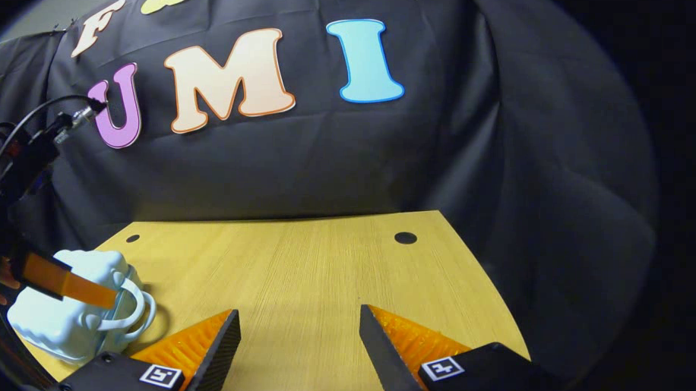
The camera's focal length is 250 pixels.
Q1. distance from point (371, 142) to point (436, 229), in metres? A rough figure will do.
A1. 0.32 metres

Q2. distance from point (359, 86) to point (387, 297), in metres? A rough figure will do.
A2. 0.58 metres

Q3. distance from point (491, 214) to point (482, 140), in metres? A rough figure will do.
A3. 0.28 metres

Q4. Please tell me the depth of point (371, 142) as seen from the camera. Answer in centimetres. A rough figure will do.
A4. 66 centimetres

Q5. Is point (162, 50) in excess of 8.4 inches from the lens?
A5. yes

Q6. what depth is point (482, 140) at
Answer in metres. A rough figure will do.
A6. 0.68 metres

